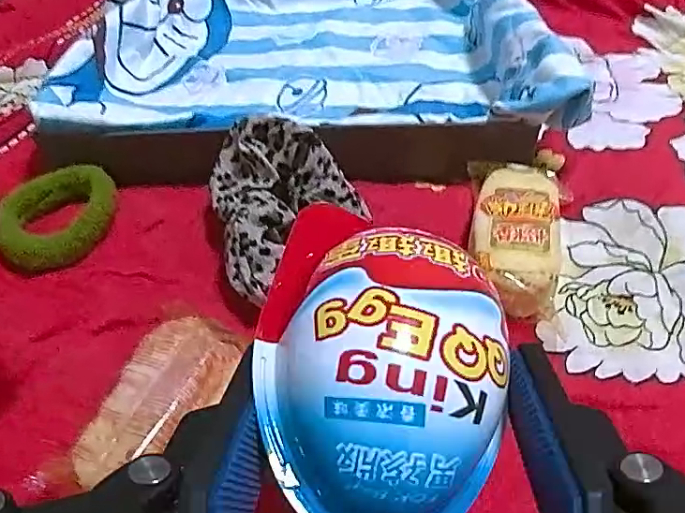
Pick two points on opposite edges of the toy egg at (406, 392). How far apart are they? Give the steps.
Actual size ≈ 4.5 cm
Opposite edges: (254, 392), (506, 392)
Size in pixels = 506 − 254 = 252 px
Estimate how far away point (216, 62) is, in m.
0.409
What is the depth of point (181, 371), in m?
0.190
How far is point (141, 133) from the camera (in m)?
0.299
